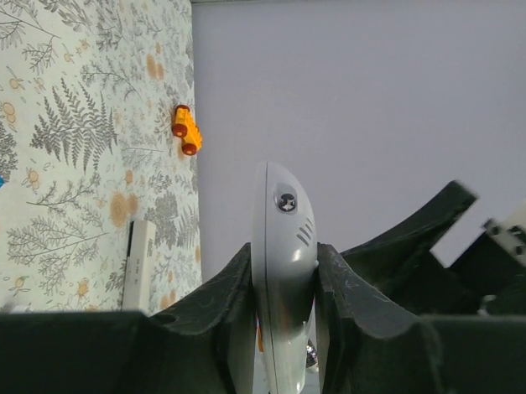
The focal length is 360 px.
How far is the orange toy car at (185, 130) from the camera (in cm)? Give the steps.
Real span ≈ 10.2 cm
Opposite edges: (175, 108), (196, 153)
Apparent span = √((196 - 175)² + (153 - 108)²) = 50 px
Depth = focal length · real span / apparent span = 360 · 10.2 / 50 = 73.4 cm
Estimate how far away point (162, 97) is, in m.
0.64
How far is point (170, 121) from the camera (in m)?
0.68
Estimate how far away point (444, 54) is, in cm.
85.0
